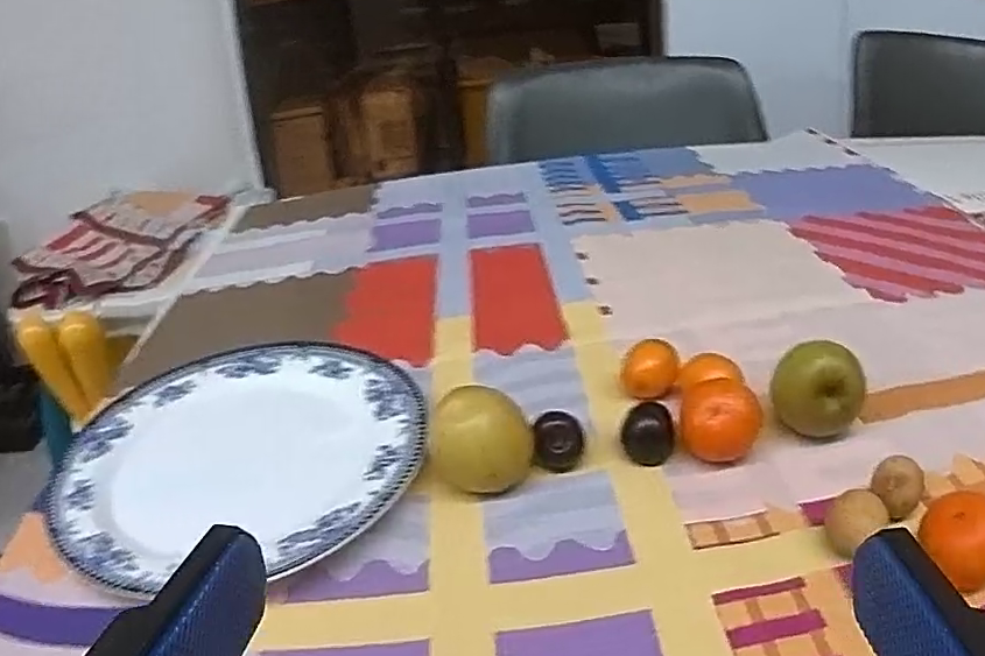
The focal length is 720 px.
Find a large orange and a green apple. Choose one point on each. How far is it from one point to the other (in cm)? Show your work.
Large orange: at (964, 534), depth ~ 23.8 cm
Green apple: at (815, 392), depth ~ 32.8 cm
Difference in the image plane ~ 6.0 cm
Depth difference = 32.8 - 23.8 = 9.0 cm
Straight-line distance = sqrt(difference in the image plane**2 + depth difference**2) = sqrt(6.0**2 + 9.0**2) = 10.8 cm
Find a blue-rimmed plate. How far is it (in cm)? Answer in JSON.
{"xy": [297, 444], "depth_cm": 36.2}
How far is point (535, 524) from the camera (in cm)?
30.9
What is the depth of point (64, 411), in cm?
125.3
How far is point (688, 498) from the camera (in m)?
0.317
